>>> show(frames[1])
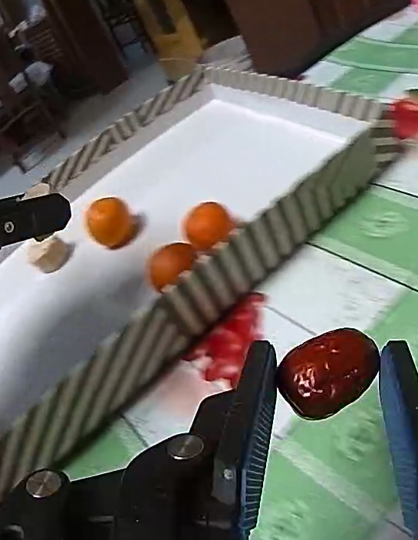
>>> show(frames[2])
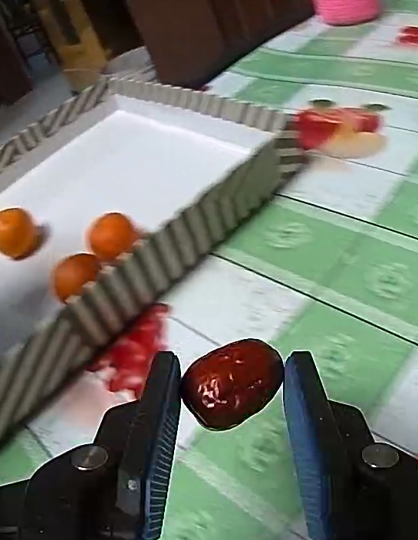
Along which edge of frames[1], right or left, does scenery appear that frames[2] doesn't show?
left
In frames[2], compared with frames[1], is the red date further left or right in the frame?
left
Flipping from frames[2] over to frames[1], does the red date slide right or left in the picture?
right
